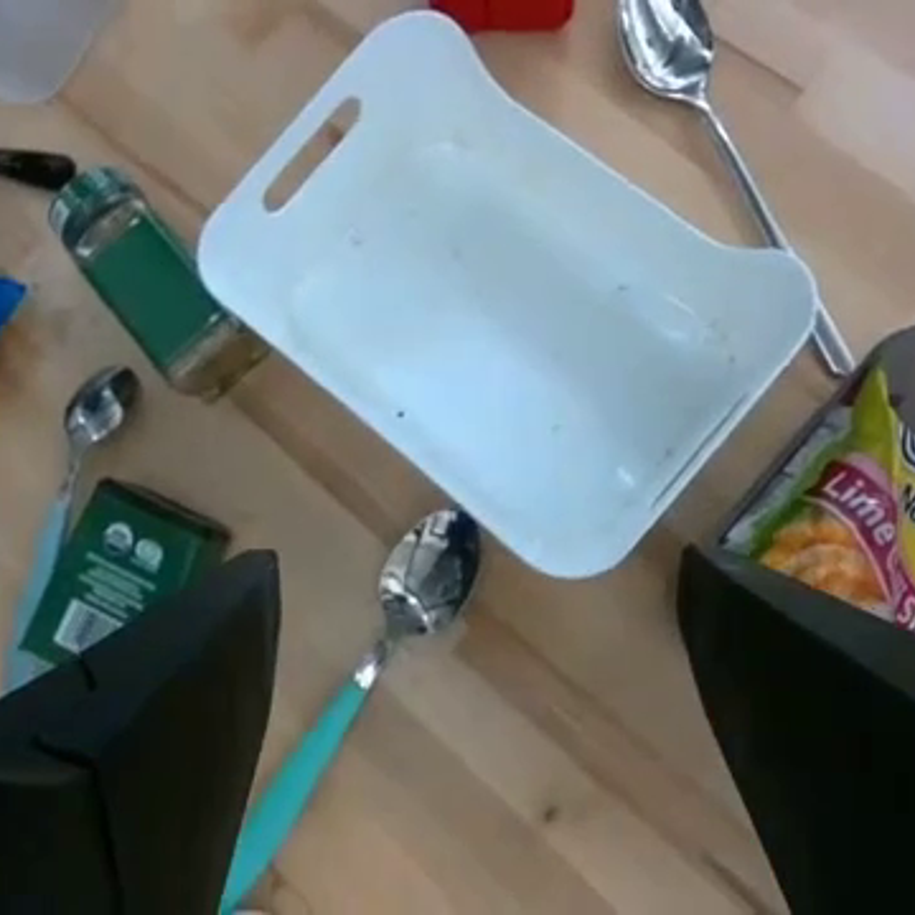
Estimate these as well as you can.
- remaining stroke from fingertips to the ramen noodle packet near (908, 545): 0.14 metres.
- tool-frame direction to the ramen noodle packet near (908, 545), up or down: Down.
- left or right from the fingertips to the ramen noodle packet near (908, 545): Right.
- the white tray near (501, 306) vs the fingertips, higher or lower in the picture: Higher.
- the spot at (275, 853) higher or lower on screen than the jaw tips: Lower.
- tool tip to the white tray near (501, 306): 0.27 metres.
